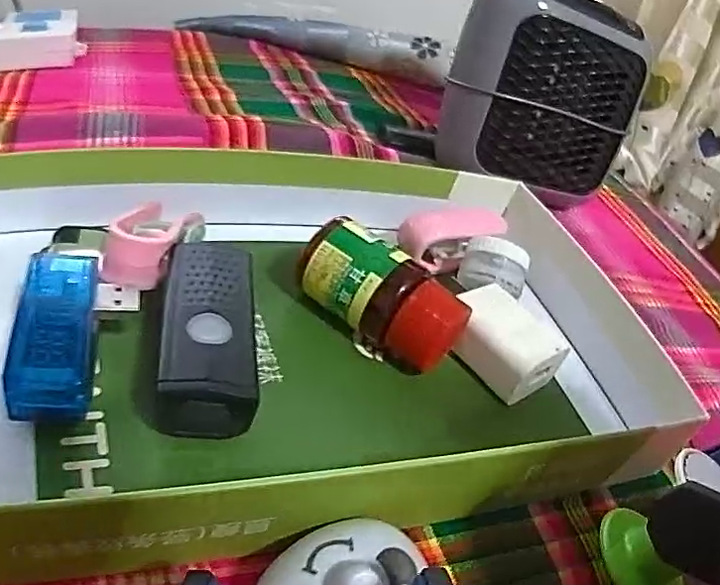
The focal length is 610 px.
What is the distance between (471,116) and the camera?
12.55 inches

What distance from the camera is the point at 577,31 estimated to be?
11.49 inches

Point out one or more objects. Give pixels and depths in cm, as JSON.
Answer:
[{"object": "white charger", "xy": [513, 343], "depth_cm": 20.5}, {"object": "shallow green-and-white box", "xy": [215, 529], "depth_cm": 12.2}, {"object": "red-capped bottle", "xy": [379, 296], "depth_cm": 19.5}, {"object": "blue USB stick", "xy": [47, 341], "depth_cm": 13.9}, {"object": "grey fan heater", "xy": [547, 83], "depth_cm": 30.8}]

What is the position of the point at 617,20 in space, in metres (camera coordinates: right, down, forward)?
(0.143, -0.160, 0.300)

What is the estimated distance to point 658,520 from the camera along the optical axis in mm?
113

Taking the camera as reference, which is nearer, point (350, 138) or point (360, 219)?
point (360, 219)

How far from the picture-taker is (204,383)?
149 millimetres

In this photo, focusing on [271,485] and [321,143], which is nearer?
[271,485]

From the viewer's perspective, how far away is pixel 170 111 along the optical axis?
0.330 m

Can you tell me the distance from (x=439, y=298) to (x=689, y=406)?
10.0 cm

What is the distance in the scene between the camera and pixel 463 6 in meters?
0.687

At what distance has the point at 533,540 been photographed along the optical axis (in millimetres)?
168

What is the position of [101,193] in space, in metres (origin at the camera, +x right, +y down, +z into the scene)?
(-0.094, -0.040, 0.213)

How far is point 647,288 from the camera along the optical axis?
0.336 metres

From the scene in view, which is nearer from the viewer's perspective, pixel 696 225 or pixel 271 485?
pixel 271 485

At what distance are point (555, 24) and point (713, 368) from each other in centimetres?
19.8

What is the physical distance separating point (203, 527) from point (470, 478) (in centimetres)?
6.7

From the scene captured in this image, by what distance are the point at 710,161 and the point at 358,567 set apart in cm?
97.6
